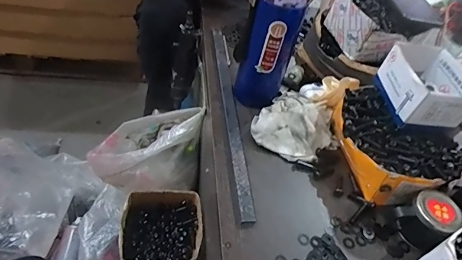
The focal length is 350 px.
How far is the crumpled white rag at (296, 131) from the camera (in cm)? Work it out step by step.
Edges: (261, 108), (329, 145)
Real span ≈ 12.3 cm
Span in pixels = sqrt((329 - 261)^2 + (145 - 108)^2) = 77 px
Depth = focal length * real span / span in pixels = 350 * 12.3 / 77 = 55.9 cm
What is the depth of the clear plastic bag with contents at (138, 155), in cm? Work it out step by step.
Edges: (86, 154), (198, 154)
Real span ≈ 24.4 cm
Span in pixels = 198 - 86 = 112 px
Depth = focal length * real span / span in pixels = 350 * 24.4 / 112 = 76.2 cm
